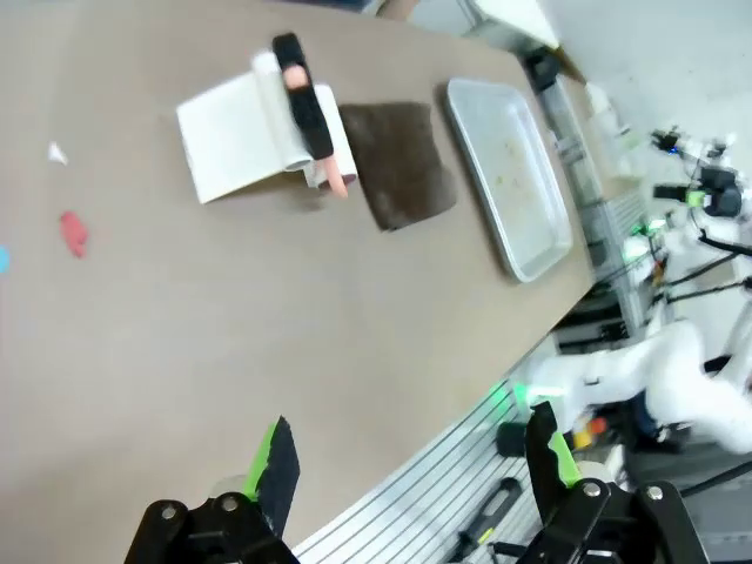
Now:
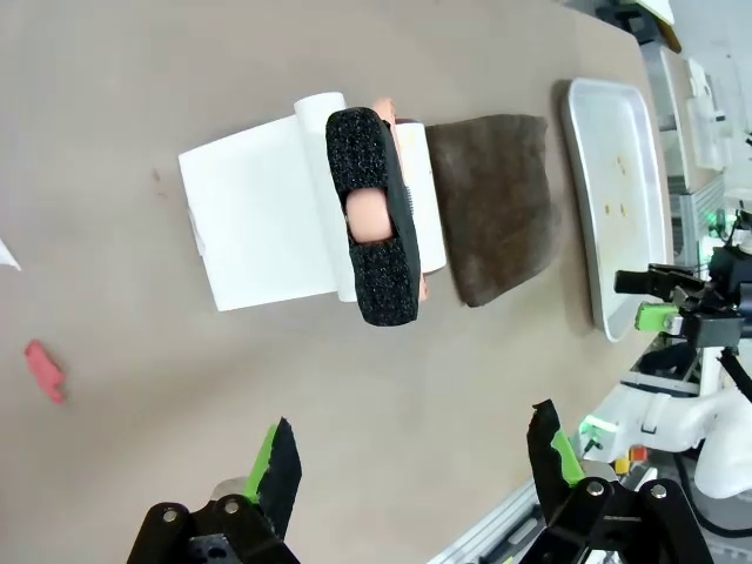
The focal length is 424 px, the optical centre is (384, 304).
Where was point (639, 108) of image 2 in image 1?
[521, 107]
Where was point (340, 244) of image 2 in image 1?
[281, 132]
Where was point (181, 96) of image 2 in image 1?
[177, 77]
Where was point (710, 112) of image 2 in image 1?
[614, 126]
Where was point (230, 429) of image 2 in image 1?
[206, 294]
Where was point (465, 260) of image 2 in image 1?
[377, 194]
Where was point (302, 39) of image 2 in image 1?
[251, 51]
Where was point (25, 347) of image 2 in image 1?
[60, 215]
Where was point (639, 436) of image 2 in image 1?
[585, 391]
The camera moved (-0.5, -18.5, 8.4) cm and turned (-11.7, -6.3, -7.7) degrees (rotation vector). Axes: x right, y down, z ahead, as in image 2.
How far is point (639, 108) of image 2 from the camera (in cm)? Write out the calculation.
Match in image 1: (521, 107)
Lens distortion: too large to triangulate
Estimated depth: about 57.3 cm
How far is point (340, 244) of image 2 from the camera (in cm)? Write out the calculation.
Match in image 1: (281, 132)
Lens distortion: too large to triangulate
Estimated depth: about 21.2 cm
